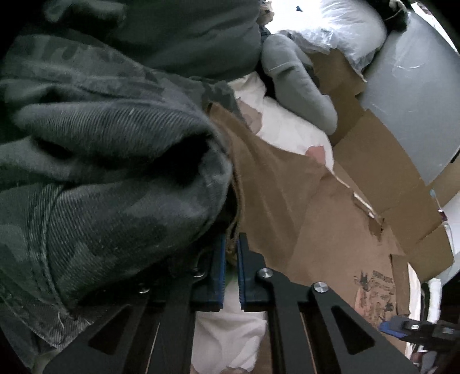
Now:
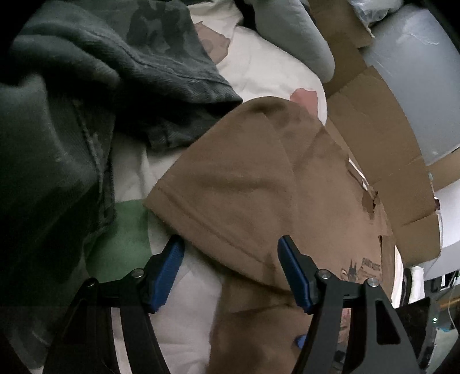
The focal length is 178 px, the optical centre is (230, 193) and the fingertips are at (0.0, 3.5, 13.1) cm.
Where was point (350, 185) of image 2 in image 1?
[357, 215]
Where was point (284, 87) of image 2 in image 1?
[300, 148]
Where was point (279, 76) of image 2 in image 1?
[297, 139]
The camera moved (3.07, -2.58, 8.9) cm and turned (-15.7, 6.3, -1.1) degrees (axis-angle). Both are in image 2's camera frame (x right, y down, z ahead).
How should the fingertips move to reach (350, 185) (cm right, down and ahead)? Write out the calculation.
Same point in image 1: (357, 215)
Lens distortion: too large to triangulate
Depth by eye ≈ 27.4 cm
Right of the camera ≈ 22.0 cm
Down from the camera ≈ -1.5 cm
Offset = (right, down, depth) - fingertips = (22.0, -1.5, 27.4) - (0.0, 3.5, 13.1) = (22.0, -5.0, 14.3) cm
Would the fingertips close on that exact spot? no
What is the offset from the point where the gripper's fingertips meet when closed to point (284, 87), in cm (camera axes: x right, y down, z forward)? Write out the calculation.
Same point in image 1: (300, 148)
Lens distortion: too large to triangulate
Depth by eye ≈ 18.8 cm
Right of the camera ≈ 6.7 cm
Down from the camera ≈ -13.3 cm
Offset = (right, down, depth) - fingertips = (6.7, -13.3, 18.8) - (0.0, 3.5, 13.1) = (6.7, -16.8, 5.7) cm
Would the fingertips close on that exact spot? no
